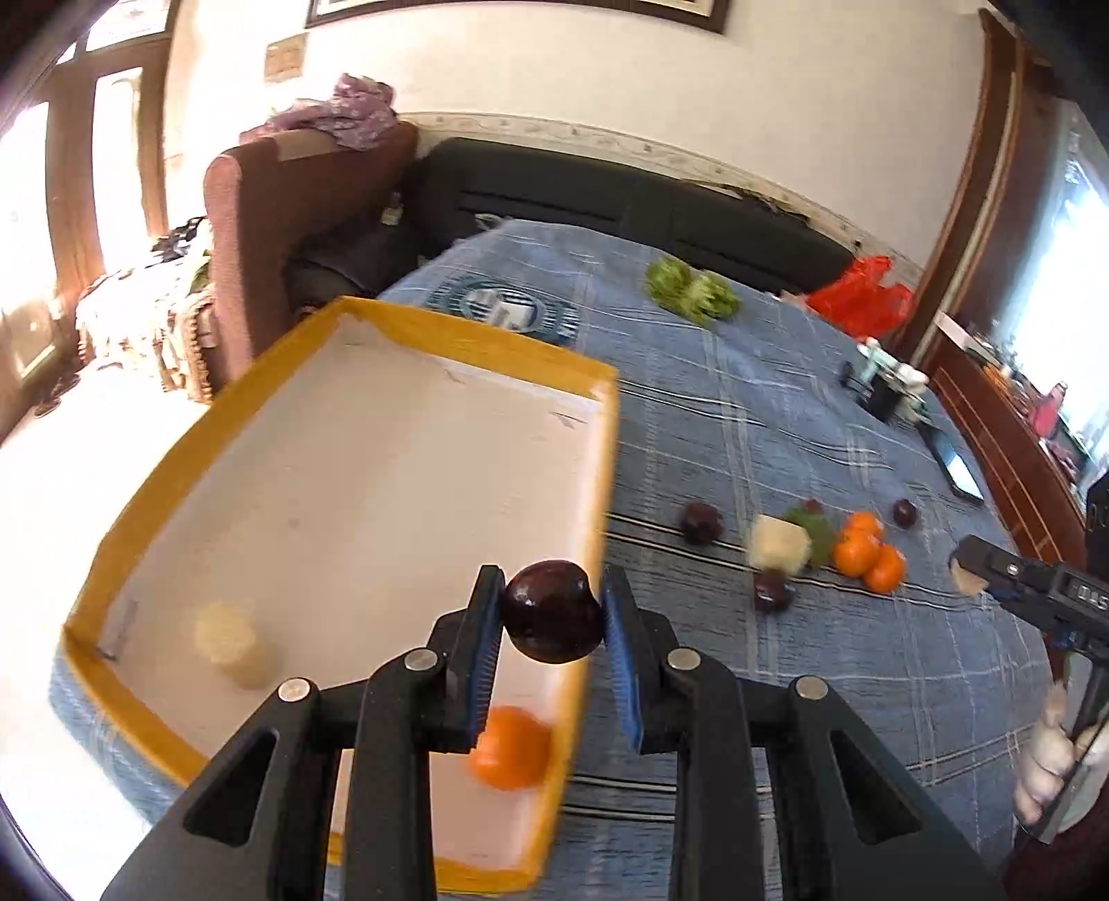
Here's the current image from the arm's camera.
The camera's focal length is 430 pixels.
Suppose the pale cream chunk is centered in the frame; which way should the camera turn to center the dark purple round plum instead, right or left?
Right.

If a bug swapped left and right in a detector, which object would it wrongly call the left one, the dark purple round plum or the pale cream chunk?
The dark purple round plum.

